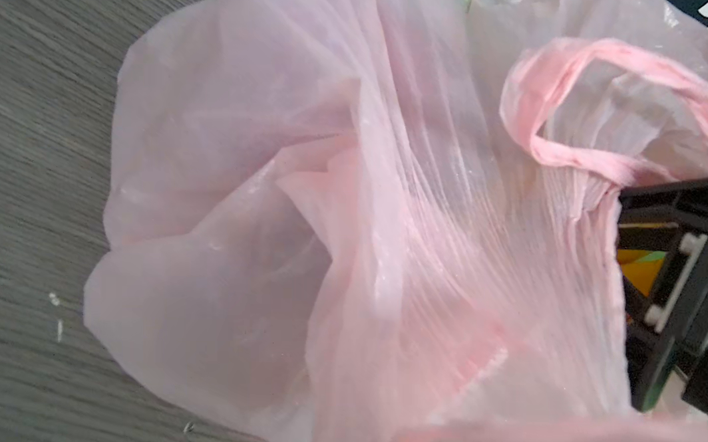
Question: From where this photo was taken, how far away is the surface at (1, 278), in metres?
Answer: The surface at (1, 278) sits about 0.17 metres away.

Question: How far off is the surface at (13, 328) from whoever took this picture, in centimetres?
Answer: Around 16 centimetres.

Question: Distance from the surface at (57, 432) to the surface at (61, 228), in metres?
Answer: My estimate is 0.07 metres.

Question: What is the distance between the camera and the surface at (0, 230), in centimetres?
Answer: Looks like 17 centimetres.

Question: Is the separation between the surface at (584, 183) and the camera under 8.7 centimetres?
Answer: Nope.

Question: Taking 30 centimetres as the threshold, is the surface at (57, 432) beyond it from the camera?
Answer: Nope.

